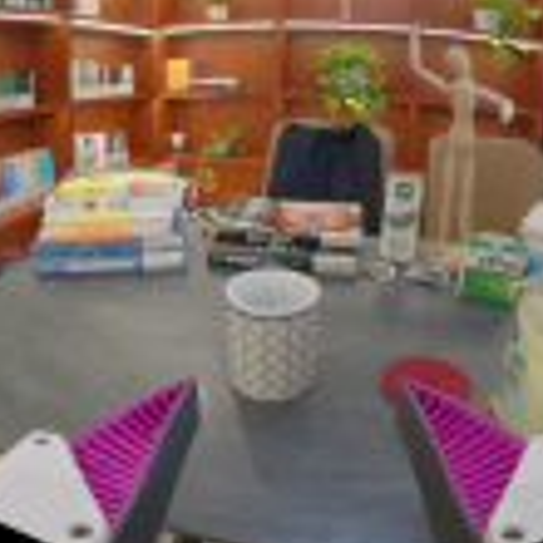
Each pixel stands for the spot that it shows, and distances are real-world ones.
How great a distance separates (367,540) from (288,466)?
0.287 ft

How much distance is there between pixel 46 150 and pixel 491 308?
2.033 m

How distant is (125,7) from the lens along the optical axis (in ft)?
7.476

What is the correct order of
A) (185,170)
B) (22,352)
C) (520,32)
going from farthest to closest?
(185,170)
(520,32)
(22,352)

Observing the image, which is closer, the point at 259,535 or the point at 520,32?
the point at 259,535

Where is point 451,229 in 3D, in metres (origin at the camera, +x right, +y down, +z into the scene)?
(0.277, -0.060, 0.623)

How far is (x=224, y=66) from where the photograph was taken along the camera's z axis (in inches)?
99.23

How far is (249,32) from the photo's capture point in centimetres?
239.4

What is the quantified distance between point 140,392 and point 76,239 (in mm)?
324

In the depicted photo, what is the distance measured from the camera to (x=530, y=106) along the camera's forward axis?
2.125 meters

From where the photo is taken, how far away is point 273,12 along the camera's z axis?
7.513ft

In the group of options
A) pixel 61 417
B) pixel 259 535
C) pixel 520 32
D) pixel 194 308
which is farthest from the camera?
pixel 520 32

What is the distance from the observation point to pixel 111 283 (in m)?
0.568

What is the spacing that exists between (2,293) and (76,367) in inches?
8.89

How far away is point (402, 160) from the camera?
2485mm

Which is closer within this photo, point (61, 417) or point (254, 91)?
point (61, 417)

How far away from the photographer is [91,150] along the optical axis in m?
2.212

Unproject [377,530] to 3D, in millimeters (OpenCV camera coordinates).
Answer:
(66, 175, 242)

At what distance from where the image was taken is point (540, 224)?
0.561m

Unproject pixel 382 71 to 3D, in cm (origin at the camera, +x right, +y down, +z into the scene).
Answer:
(64.8, -115.8, 227.1)

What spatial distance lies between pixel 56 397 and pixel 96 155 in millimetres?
2216

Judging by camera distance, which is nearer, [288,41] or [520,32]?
[520,32]

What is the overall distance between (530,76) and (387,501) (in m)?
2.649
